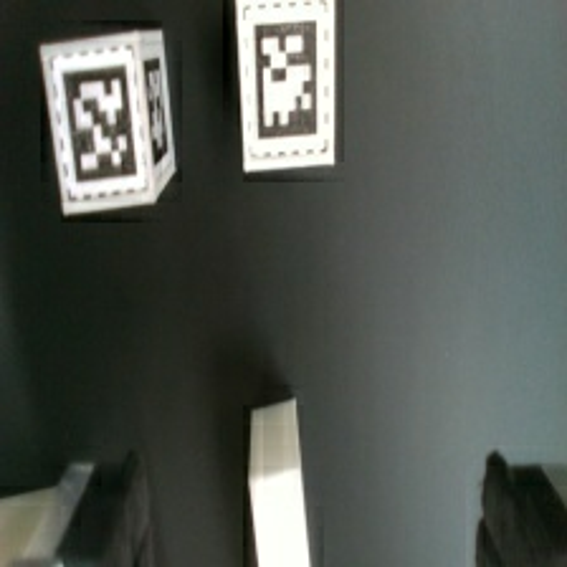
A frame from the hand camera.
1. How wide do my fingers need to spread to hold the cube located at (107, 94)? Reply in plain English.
The width across the cube located at (107, 94) works out to 40mm.
